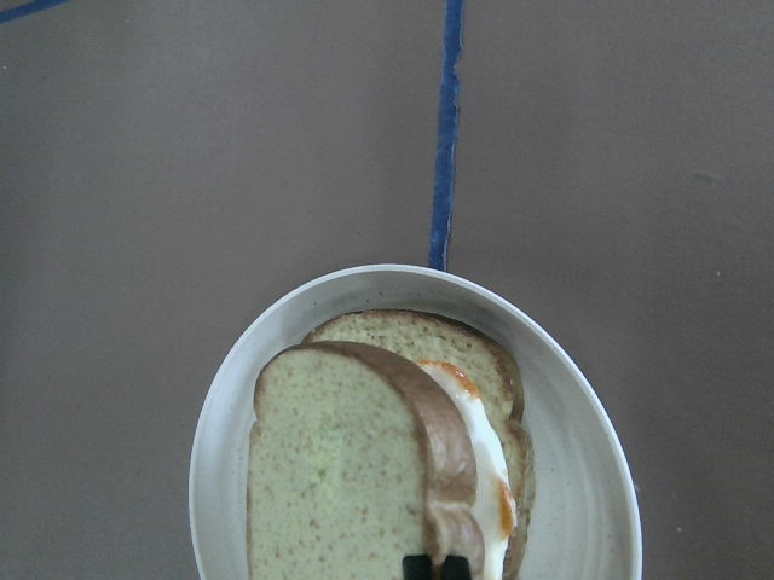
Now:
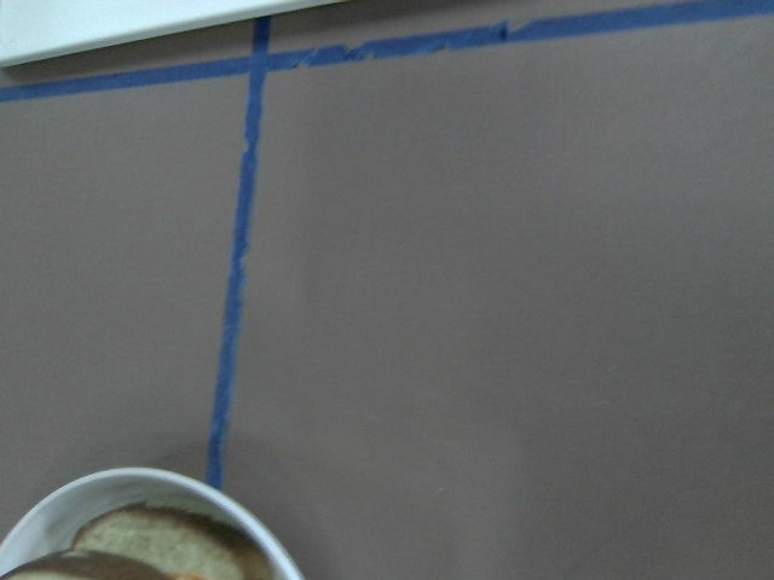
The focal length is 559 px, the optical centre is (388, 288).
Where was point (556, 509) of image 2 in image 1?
out of view
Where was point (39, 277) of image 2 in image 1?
[237, 122]
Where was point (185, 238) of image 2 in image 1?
[390, 55]
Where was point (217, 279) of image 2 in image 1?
[428, 90]
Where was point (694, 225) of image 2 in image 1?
out of view
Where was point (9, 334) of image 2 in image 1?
[210, 181]
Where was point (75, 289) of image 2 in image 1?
[275, 127]
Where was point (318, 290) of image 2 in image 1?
[548, 81]
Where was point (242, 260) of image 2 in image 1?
[456, 66]
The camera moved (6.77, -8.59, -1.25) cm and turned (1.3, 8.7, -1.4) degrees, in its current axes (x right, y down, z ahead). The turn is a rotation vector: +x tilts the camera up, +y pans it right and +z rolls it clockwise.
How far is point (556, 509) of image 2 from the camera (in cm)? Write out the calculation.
Same point in image 1: out of view, so can't triangulate
Estimated depth ~ 22.6 cm
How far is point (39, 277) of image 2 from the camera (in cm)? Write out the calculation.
Same point in image 1: (237, 122)
Lens distortion: small
Without the rotation = (237, 122) rotated by (-1.3, -8.7, 1.4) degrees = (147, 122)
Shift in y = 122 - 277 = -155 px
Pixels from centre = 122 - 288 = -166 px
Depth = (focal length * move down - pixels from centre * move ahead) / shift = (559 * (-8.59) - (-166) * (-1.25)) / (-155) = (-4801.81 - 207.5) / (-155) = -5009.31 / (-155) = 32.3 cm
